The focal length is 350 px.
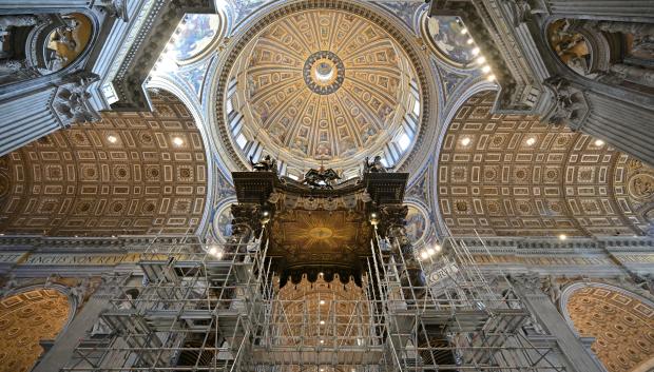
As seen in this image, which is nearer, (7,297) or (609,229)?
(7,297)

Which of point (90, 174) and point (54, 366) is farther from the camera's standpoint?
point (90, 174)

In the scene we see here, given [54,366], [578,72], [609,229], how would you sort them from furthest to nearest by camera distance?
1. [609,229]
2. [54,366]
3. [578,72]

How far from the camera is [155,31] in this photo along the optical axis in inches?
333

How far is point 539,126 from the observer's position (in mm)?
14273

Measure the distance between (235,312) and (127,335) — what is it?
6.26 ft

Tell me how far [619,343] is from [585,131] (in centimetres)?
1078

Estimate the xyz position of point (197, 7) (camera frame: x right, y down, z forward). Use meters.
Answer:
(-3.16, -4.36, 8.62)

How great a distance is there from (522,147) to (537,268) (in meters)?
5.11

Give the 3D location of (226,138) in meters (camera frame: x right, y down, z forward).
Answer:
(-4.70, -2.21, 16.41)

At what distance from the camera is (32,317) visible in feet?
40.6

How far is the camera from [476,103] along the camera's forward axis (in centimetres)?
1376

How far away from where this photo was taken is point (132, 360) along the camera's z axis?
984cm

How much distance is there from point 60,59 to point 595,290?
53.7ft

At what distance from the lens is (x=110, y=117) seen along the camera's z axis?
13617mm

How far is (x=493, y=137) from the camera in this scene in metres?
14.8

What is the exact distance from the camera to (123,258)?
516 inches

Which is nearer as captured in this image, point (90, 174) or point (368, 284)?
point (368, 284)

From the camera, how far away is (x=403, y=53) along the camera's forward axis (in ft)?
53.4

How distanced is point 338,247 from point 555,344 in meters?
6.82

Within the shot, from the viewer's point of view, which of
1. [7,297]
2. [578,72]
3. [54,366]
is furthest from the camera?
[7,297]

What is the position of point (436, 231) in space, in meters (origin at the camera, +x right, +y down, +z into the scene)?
(4.59, 1.91, 14.80)

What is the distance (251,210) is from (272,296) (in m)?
2.57
